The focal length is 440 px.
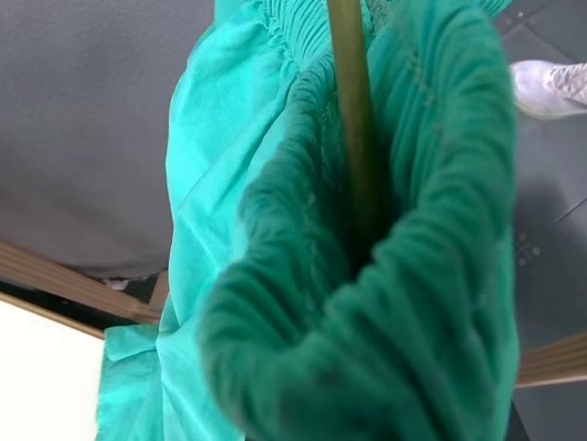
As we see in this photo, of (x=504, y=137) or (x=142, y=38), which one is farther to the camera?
(x=142, y=38)

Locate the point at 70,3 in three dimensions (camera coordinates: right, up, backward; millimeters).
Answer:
(-199, 194, -393)

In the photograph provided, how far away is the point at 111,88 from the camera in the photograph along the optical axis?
46.8 cm

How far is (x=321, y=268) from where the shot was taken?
75 mm

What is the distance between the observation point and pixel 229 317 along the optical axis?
6.5 cm

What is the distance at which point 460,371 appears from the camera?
0.062 meters

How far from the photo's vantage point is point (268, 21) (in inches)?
6.05

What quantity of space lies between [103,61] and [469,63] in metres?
0.455

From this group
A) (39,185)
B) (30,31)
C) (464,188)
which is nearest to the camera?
(464,188)

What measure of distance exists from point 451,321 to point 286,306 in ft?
0.080

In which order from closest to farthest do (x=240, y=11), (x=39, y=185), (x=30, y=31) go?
(x=240, y=11) < (x=30, y=31) < (x=39, y=185)

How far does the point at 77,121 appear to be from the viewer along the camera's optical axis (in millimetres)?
491

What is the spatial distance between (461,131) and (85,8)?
435mm

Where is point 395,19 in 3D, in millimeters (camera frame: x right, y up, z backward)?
(18, 35, -75)

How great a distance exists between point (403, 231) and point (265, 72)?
112mm

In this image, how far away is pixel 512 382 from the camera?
69 millimetres

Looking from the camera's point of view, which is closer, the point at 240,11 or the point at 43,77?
the point at 240,11

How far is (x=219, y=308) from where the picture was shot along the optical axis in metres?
0.066

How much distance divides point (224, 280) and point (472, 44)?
5.4cm

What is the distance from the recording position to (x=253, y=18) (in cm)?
15.7

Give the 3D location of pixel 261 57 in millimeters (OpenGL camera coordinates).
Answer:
(-12, 60, -161)

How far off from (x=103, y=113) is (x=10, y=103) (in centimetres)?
8.7
